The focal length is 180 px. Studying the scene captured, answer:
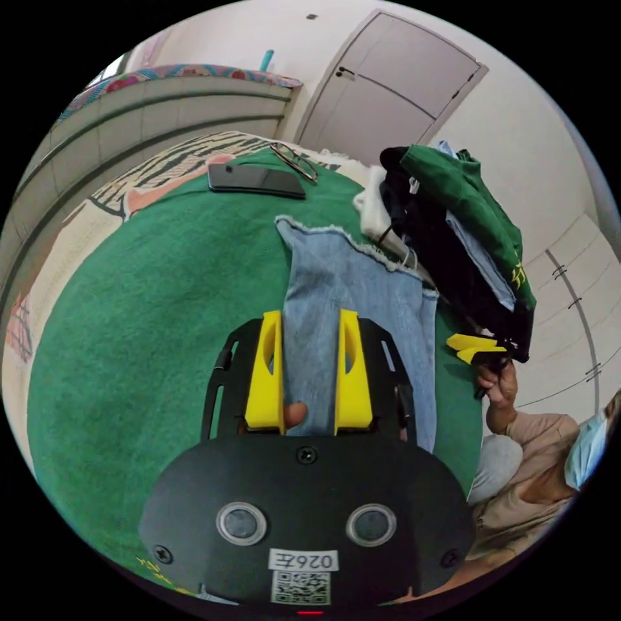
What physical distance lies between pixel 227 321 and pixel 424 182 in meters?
0.367

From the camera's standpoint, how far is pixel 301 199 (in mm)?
371

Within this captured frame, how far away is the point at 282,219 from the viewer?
29.1 centimetres

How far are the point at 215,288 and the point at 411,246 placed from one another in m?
0.422

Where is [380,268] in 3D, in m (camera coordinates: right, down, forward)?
(0.130, -0.095, 0.338)

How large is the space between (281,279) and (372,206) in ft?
0.990

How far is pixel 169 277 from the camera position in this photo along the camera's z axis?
0.185 meters

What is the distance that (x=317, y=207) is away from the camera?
37.6 cm

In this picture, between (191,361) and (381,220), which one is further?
(381,220)

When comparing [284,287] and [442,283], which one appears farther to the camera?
[442,283]

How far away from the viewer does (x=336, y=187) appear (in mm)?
449

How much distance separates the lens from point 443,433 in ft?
0.832

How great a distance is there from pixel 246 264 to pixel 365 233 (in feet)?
0.901

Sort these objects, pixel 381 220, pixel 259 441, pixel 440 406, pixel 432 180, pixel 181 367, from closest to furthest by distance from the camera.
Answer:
pixel 259 441 < pixel 181 367 < pixel 432 180 < pixel 440 406 < pixel 381 220

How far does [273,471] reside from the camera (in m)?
0.042

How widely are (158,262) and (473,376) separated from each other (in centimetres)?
69.4

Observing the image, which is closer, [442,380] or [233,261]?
[233,261]

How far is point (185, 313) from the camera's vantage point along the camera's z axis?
0.603 ft

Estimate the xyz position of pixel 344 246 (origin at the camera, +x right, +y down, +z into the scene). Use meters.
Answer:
(0.053, -0.125, 0.306)

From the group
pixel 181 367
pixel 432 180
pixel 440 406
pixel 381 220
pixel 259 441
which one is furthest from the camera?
pixel 381 220

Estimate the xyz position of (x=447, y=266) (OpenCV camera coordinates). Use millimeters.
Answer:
(317, -119, 354)

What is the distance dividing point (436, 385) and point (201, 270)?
445 mm

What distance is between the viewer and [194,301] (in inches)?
7.62
